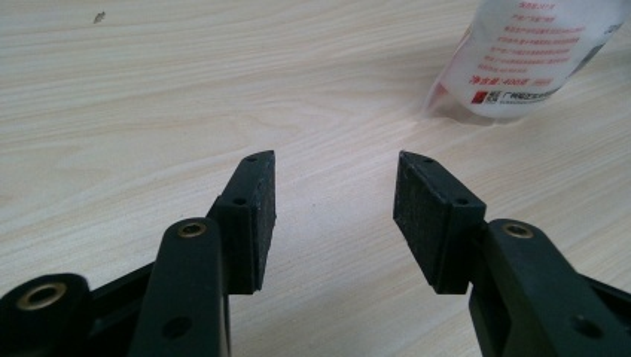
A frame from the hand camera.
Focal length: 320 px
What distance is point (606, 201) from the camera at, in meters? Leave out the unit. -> 0.198
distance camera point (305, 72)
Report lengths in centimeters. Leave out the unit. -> 22.9
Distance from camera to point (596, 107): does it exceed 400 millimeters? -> nope
